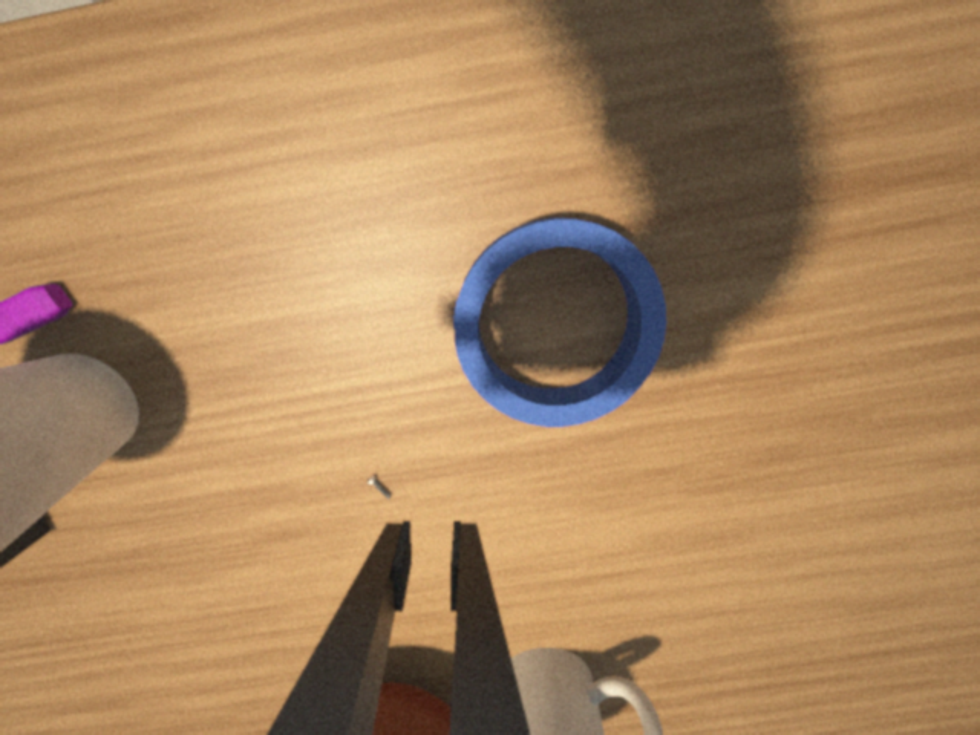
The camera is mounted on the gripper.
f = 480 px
> aligned with the roll of tape seen at column 604, row 382 within 40 mm? (yes/no)
no
> How does the arm need to move the fingertips, in the gripper frame, to reach the plug seen at column 31, row 310?
The plug seen at column 31, row 310 is 202 mm left, 32 mm up and 134 mm forward.
> Should you shift left or right to be lined up with the bolt seen at column 378, row 487?
For the bolt seen at column 378, row 487, it's left.
> Is the surface at column 885, row 623 to your left, gripper-wise? (yes/no)
no
> I need to center on the surface at column 58, row 54. Shift left or right?
The surface at column 58, row 54? left.
> distance from camera to the roll of tape seen at column 604, row 382?
It's about 240 mm away.
> Distance of the surface at column 827, row 328 from the gripper fingertips?
Estimated at 237 mm.
